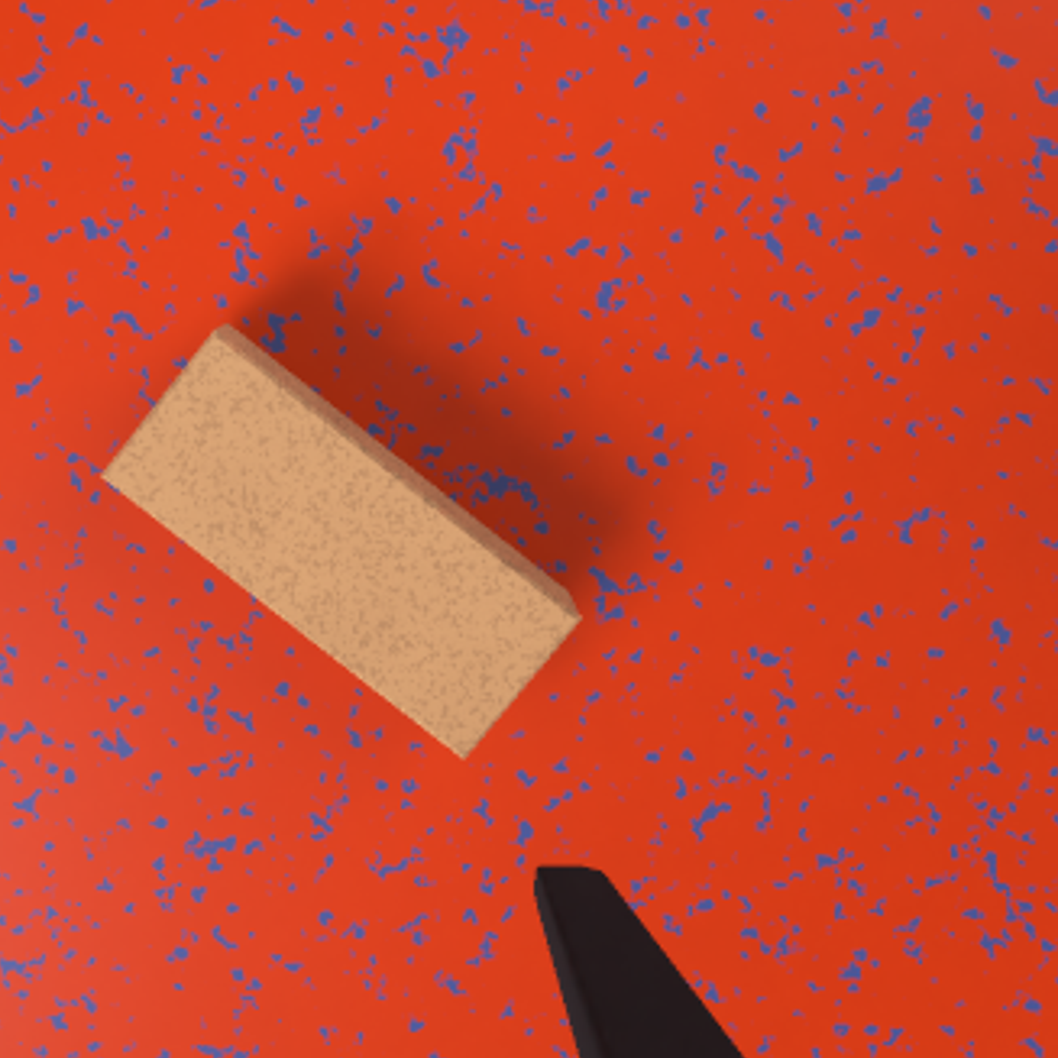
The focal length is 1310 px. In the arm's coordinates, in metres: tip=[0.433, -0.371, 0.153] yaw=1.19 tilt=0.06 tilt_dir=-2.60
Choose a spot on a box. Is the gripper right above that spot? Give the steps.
Box: pixel (344, 541)
Where the gripper would land: (300, 593)
Error right in the image ≈ 0.008 m
Error up in the image ≈ 0.009 m
Image right, in the arm's axes = (cos(yaw), sin(yaw)) = (cos(1.19), sin(1.19)) = (0.372, 0.928)
Image up, in the arm's axes = (-sin(yaw), cos(yaw)) = (-0.928, 0.372)
Move = error right × image right + error up × image up = 0.008 × (0.372, 0.928) + 0.009 × (-0.928, 0.372) = (-0.005, 0.011) m
Goal = tip + move = (0.433, -0.371) + (-0.005, 0.011) = (0.428, -0.360) m
Distance to move = √((-0.005)² + 0.011²) = 0.012 m
Lined up (within 0.02 m)? 0.012 < 0.02, so yes
